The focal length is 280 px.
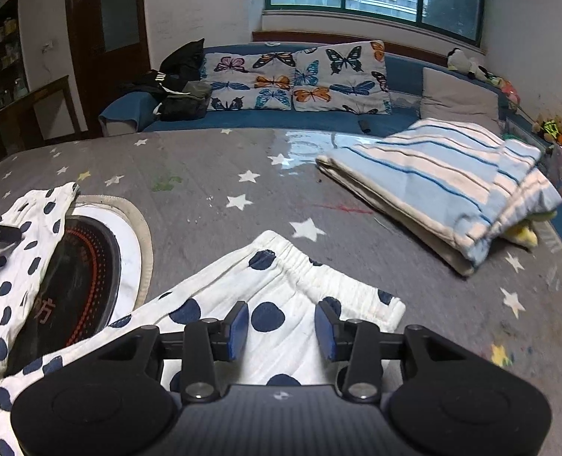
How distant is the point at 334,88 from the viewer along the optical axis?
1483 mm

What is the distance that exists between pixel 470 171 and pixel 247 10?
2.001 m

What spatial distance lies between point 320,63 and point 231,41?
71.4 centimetres

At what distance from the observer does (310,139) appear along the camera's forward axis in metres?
0.377

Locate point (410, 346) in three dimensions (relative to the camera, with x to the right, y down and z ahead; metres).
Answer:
(0.038, 0.034, 0.070)

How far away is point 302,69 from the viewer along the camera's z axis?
58.26 inches

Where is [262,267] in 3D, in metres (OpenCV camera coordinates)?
(-0.012, 0.025, 0.179)

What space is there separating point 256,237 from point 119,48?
2.629 meters

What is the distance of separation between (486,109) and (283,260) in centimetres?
197.0

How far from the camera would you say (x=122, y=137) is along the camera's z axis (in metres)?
0.425

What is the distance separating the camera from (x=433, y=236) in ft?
0.675

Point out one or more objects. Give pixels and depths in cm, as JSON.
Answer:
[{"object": "round black cooktop", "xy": [76, 268], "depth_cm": 20.3}, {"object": "gray star-print tablecloth", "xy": [214, 163], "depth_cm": 32.4}, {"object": "blue sofa", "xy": [244, 121], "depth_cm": 131.5}, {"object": "folded blue-and-white striped garment", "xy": [441, 193], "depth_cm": 20.9}]

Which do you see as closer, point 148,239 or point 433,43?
point 148,239

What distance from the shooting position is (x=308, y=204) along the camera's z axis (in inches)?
10.30

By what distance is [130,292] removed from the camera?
7.31 inches

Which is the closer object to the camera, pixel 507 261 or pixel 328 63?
pixel 507 261

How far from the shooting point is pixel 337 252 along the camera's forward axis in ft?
0.704

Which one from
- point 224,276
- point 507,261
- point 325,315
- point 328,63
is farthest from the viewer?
point 328,63
